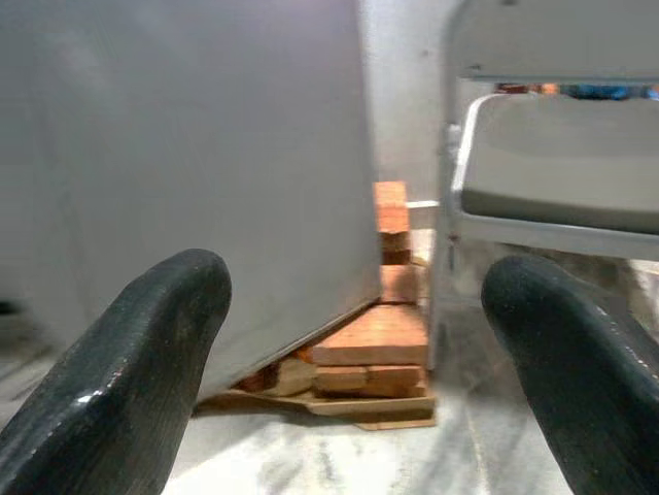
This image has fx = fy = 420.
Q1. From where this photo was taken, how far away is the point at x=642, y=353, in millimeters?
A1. ~62 millimeters.

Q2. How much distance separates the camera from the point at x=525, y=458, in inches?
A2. ~30.1 inches.

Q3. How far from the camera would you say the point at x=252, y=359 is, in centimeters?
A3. ~75.7 centimeters.

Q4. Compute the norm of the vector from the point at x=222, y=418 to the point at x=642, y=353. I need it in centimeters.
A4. ~97.4 centimeters.

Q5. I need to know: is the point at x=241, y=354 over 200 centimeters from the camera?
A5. No.

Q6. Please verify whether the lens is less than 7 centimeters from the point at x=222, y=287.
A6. No.

